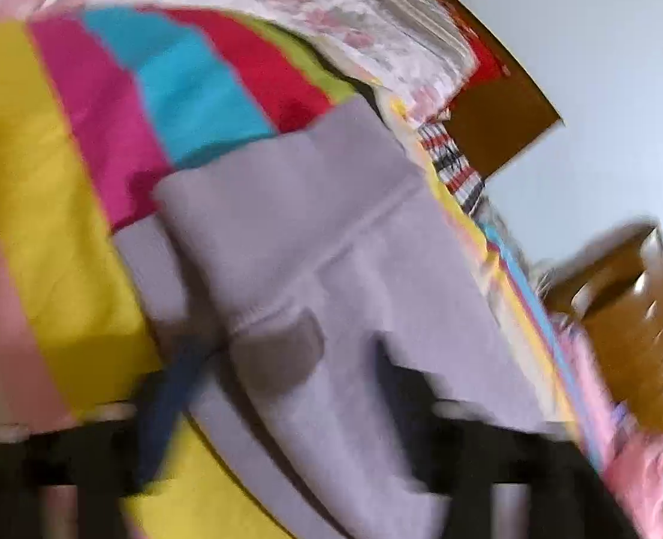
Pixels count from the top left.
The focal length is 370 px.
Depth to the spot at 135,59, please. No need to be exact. 16 cm
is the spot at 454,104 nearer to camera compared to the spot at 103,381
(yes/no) no
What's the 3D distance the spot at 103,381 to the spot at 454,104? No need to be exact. 157 cm
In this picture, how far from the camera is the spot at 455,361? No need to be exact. 19 cm
